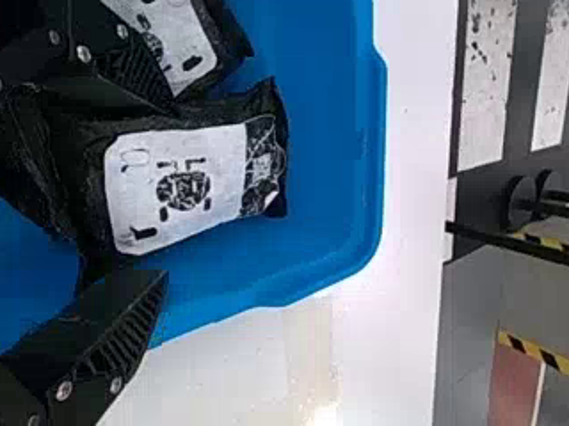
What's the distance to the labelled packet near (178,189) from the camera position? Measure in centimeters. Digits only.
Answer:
18.0
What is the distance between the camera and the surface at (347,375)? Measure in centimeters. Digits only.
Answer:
36.1
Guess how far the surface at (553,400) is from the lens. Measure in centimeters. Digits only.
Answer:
328.1
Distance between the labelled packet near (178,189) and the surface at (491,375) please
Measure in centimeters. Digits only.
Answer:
287.1
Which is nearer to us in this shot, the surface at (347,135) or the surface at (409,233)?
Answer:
surface at (347,135)
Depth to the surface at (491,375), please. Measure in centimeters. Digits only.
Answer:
243.0
